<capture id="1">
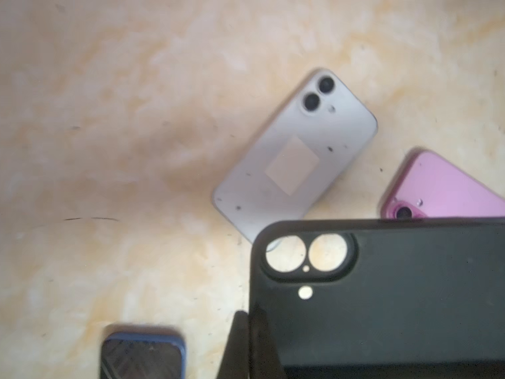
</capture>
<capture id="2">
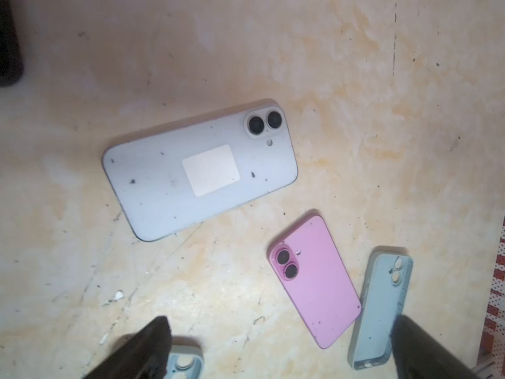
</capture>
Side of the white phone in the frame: left.
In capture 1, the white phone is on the right.
